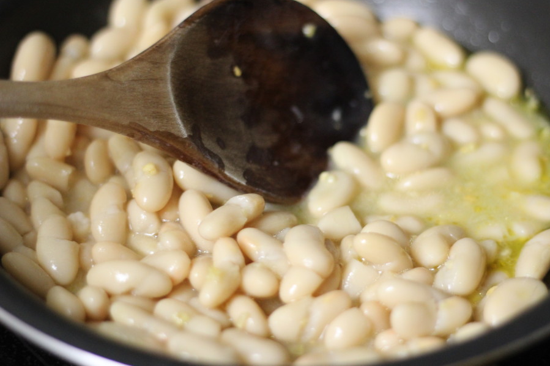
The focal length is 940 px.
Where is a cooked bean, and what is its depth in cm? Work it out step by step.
Location: (130, 278)
Edges: (87, 272), (171, 284)
Size in pixels = √((171 − 87)² + (284 − 272)²) = 85 px
Physical size ≈ 1.8 cm
Depth = focal length × physical size / size in pixels = 940 × 1.8 / 85 = 19.9 cm
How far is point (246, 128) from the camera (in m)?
0.23
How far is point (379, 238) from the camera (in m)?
0.21
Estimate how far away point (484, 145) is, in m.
0.24
